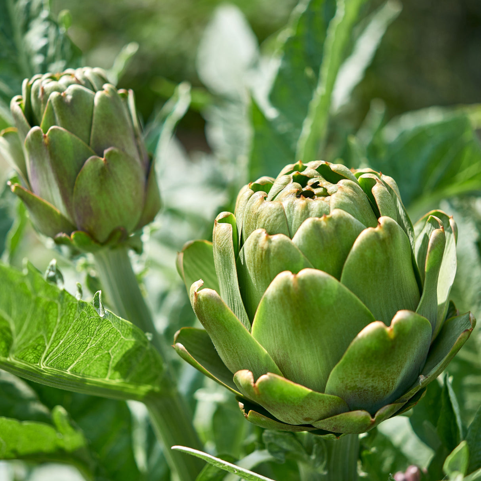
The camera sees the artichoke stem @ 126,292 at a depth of 0.423 m.
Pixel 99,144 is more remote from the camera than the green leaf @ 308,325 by 0.074 m.
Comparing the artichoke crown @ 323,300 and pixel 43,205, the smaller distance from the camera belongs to the artichoke crown @ 323,300.
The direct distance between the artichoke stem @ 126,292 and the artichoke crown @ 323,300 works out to 0.144 m.
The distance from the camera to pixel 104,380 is 0.383 m.
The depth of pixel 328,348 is 0.318 m.
